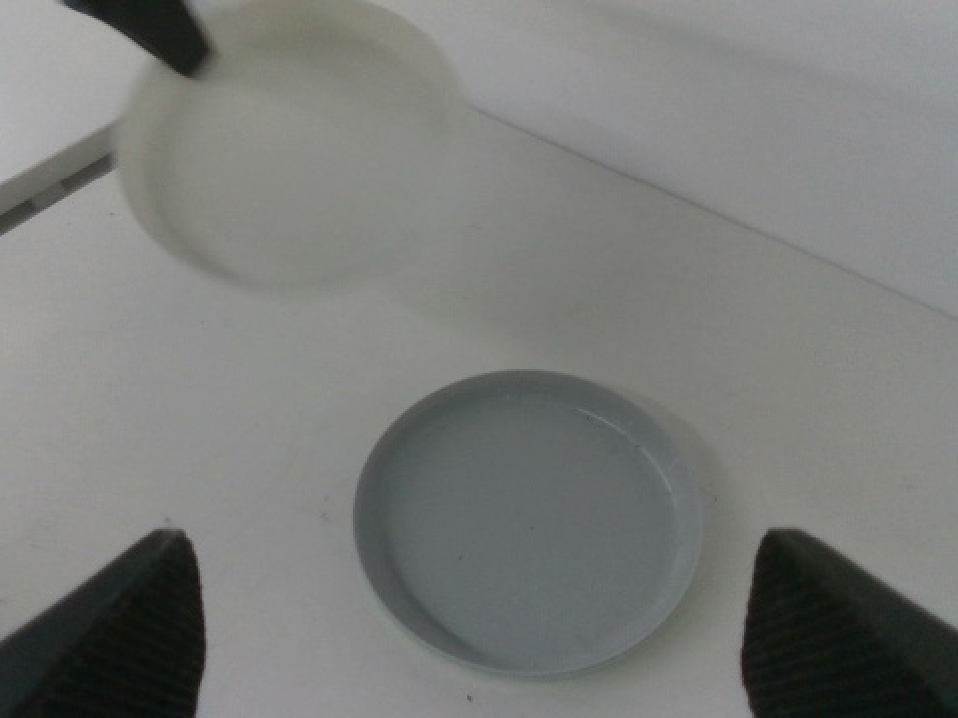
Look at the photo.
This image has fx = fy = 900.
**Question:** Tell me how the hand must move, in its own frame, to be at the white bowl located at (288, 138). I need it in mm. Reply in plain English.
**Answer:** I can touch the white bowl located at (288, 138) with my fingertips by moving 82 mm left, 18 mm up and 400 mm forward.

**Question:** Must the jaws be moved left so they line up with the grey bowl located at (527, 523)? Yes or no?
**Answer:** no

